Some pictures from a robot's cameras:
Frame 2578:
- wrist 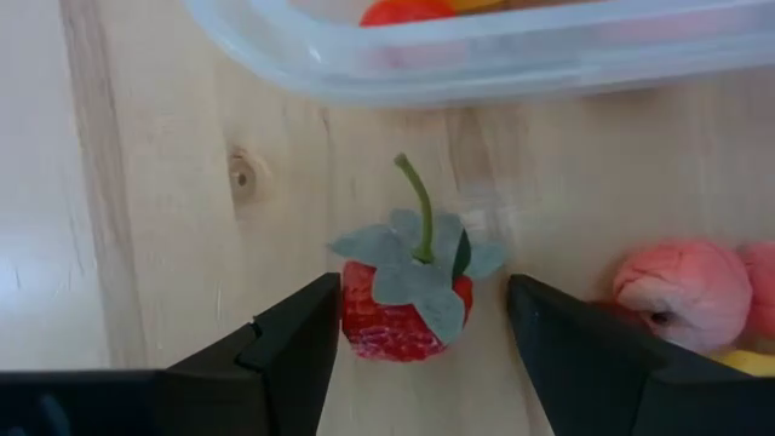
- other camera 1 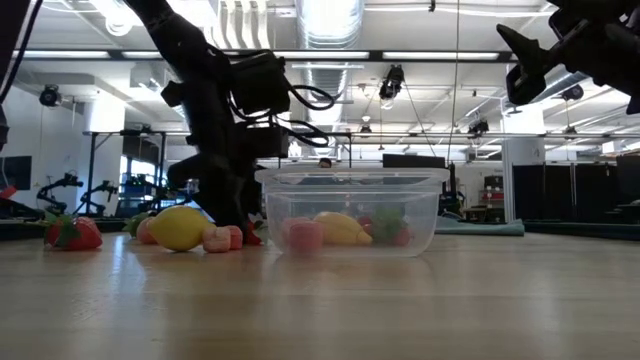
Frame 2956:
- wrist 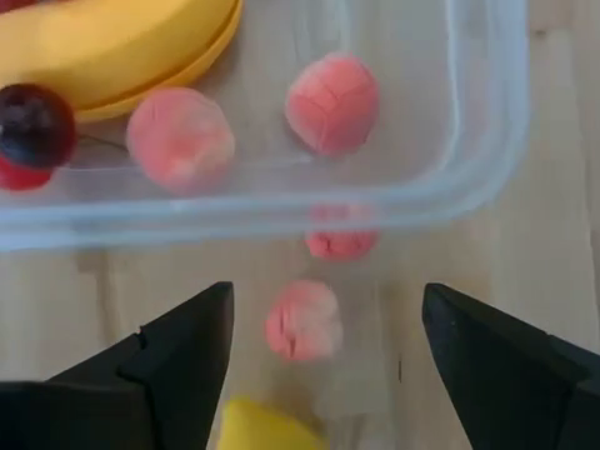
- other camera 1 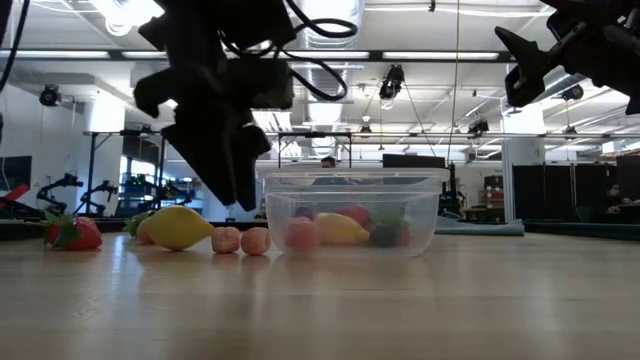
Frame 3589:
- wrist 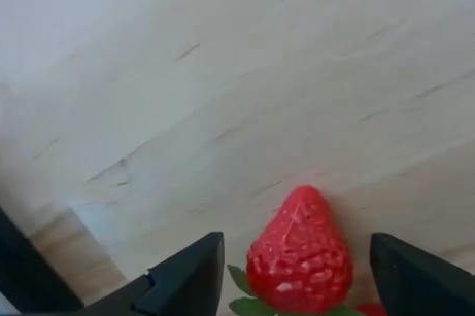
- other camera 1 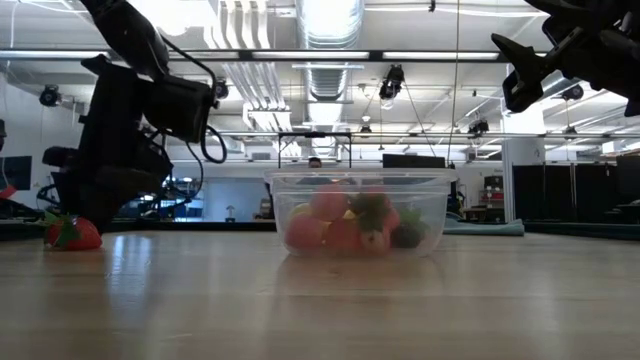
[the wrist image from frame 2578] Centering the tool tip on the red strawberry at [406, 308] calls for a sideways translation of 0.007 m to the left.
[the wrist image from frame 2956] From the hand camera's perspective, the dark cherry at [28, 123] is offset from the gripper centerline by 0.046 m up.
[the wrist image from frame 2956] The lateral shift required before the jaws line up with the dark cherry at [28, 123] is 0.082 m to the left.
